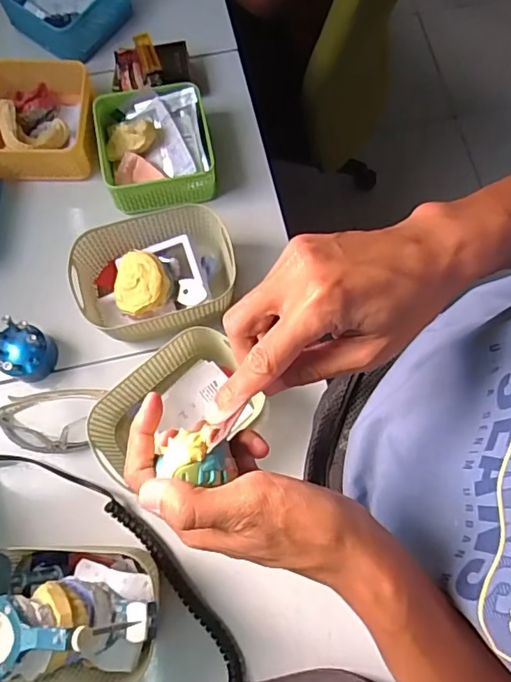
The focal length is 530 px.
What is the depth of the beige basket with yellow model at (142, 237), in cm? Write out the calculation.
Edges: (73, 295), (234, 252)
Real span: about 18.8 cm
Span in the image = sqrt((234 - 73)^2 + (295 - 252)^2) = 167 px
Depth = focal length * real span / span in the image = 530 * 18.8 / 167 = 59.7 cm
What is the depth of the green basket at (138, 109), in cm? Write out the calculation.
Edges: (144, 89), (165, 208)
Real span: about 15.0 cm
Span in the image = sqrt((165 - 144)^2 + (208 - 89)^2) = 121 px
Depth = focal length * real span / span in the image = 530 * 15.0 / 121 = 65.7 cm
